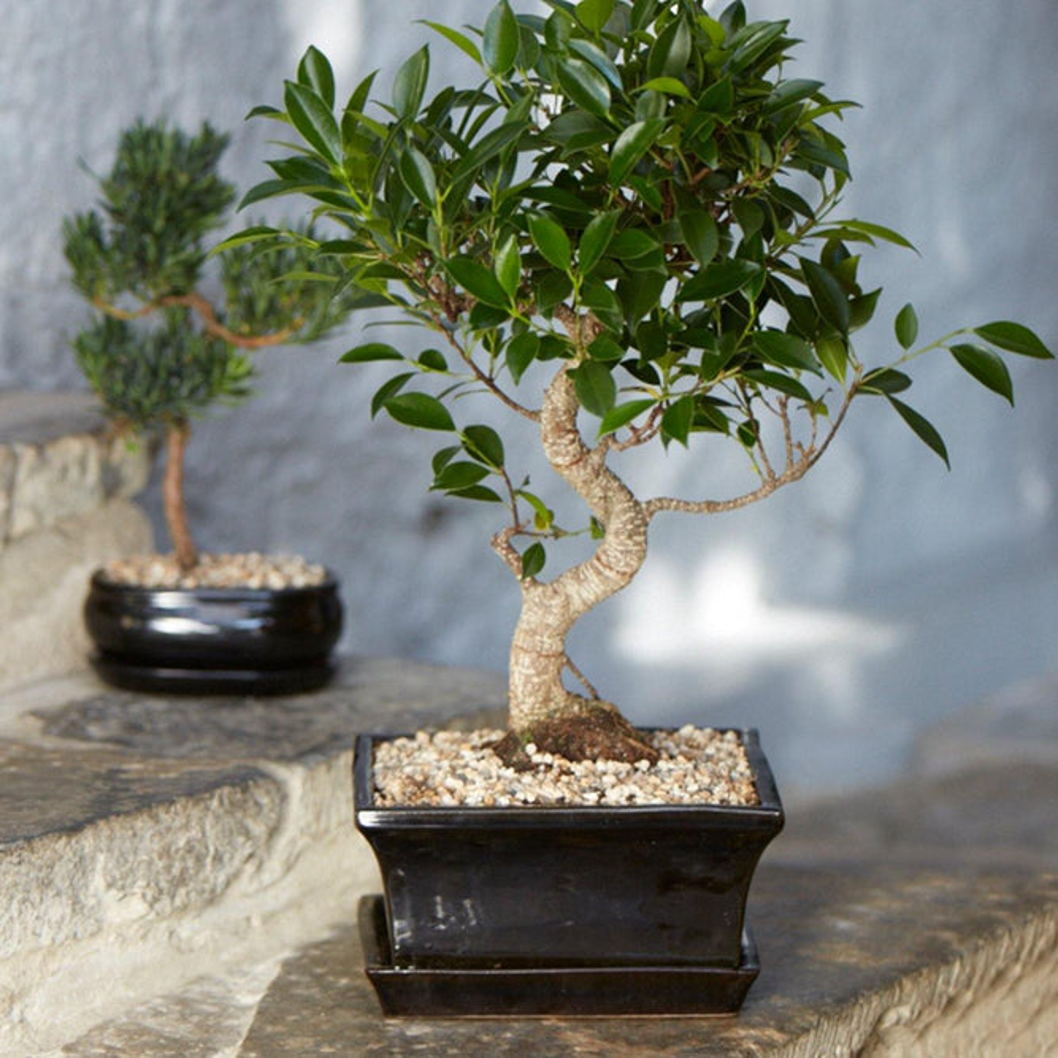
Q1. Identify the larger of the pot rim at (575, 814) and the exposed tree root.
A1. pot rim

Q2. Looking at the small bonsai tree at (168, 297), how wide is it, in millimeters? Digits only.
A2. 130

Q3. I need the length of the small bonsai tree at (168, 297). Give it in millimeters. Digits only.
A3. 238

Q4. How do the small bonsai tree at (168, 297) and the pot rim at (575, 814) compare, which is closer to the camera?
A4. pot rim

